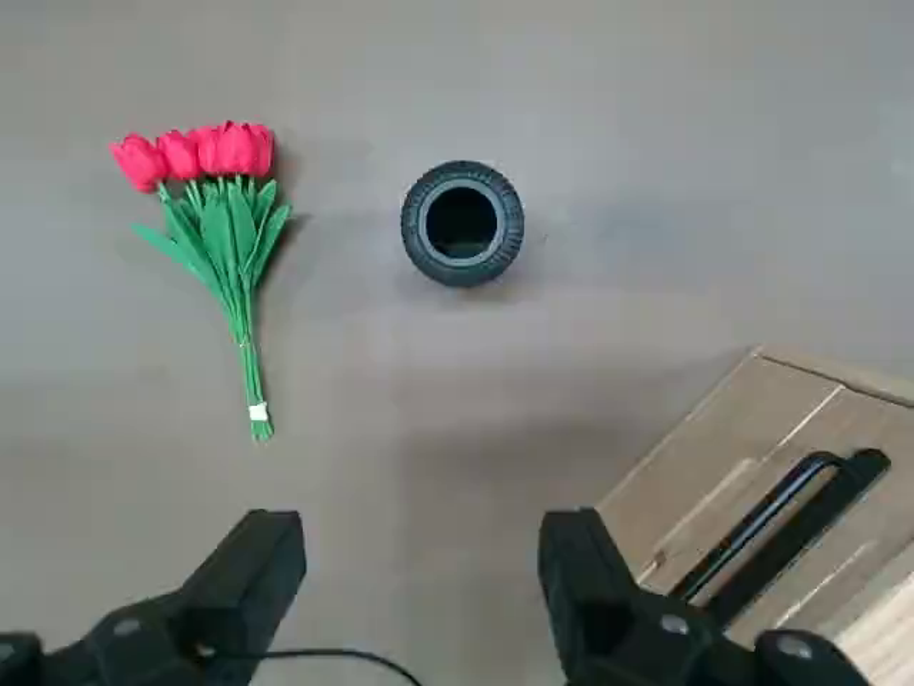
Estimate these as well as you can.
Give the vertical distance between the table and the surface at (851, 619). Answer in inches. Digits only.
12.8
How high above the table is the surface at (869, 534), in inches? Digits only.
11.3
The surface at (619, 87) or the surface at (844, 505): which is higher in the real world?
surface at (844, 505)
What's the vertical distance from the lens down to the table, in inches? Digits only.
24.0
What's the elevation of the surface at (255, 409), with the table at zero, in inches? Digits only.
0.6
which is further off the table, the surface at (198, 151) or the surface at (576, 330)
surface at (198, 151)
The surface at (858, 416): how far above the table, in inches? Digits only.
8.0
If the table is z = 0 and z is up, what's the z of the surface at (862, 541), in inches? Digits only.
11.3
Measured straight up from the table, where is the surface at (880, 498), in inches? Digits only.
10.8
